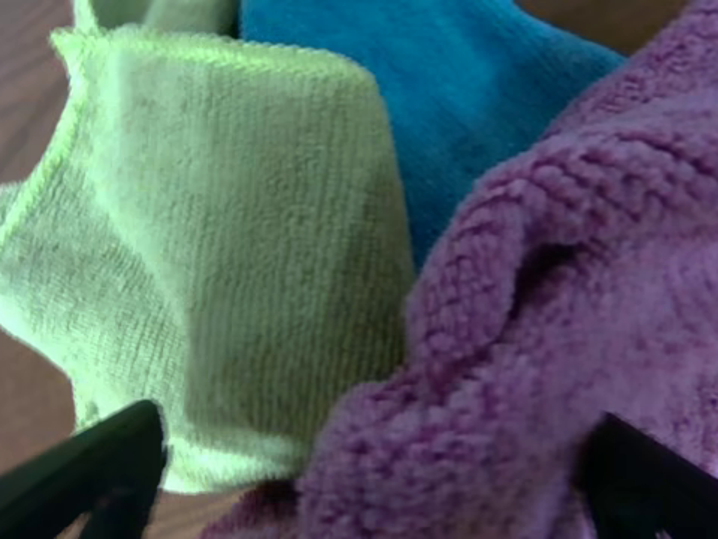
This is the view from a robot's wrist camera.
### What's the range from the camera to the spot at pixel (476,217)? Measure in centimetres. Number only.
7.5

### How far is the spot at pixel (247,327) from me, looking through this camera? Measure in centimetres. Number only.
9.9

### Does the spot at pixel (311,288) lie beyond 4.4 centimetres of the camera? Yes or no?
yes

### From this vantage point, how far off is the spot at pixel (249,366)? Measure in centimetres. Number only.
9.8

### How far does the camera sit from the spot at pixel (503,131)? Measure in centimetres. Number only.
12.7

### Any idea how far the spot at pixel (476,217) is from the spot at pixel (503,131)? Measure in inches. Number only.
2.5

